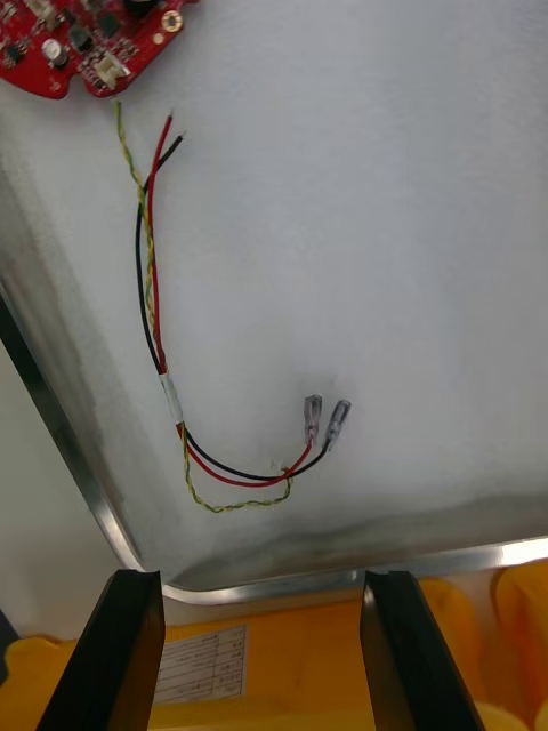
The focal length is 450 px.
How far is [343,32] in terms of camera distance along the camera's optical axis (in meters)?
0.150

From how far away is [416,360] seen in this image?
0.183m

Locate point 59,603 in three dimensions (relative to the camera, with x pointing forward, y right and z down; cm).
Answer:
(27.9, -12.8, 14.9)

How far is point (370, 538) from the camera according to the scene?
0.665 ft

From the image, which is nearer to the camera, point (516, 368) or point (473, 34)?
point (473, 34)

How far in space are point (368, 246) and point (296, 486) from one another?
11.0 centimetres

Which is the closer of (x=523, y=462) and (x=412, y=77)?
(x=412, y=77)

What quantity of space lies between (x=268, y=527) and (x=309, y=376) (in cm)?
7.9

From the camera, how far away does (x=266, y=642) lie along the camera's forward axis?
0.232 meters

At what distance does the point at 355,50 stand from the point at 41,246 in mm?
143

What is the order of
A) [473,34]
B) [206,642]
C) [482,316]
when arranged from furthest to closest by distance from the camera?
[206,642], [482,316], [473,34]

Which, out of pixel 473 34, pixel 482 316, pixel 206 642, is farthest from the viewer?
pixel 206 642

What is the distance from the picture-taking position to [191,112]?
0.164 meters

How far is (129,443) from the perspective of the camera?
20.9 cm

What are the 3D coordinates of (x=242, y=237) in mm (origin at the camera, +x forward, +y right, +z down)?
(177, -9, -50)

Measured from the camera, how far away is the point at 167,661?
242 mm

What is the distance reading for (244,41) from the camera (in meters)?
0.154

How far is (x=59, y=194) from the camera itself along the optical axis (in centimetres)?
18.1

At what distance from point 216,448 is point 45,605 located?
0.179m

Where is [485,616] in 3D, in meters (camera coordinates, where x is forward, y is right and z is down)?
(0.231, 0.115, 0.130)

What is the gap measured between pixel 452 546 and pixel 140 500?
139 mm

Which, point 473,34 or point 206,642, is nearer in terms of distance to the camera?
point 473,34

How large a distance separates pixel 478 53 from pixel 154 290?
143 millimetres
